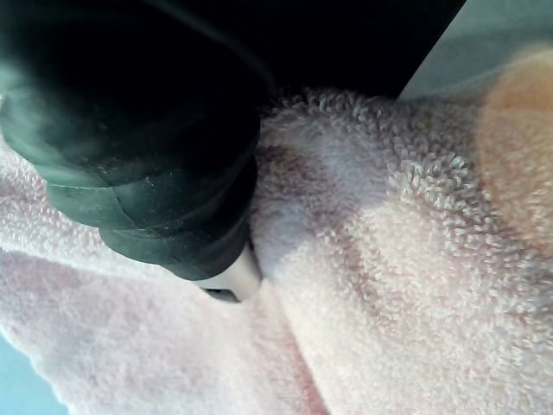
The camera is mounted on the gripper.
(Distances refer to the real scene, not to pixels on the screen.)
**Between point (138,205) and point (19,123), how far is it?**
1.0 inches

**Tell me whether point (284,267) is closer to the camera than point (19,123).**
no

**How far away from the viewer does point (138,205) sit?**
2.4 inches

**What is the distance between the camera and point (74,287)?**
4.6 inches

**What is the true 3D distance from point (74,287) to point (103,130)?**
3.9 inches

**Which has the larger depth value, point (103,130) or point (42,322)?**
point (42,322)

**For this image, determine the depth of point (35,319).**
4.6 inches

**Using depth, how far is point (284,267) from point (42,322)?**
4.5 inches

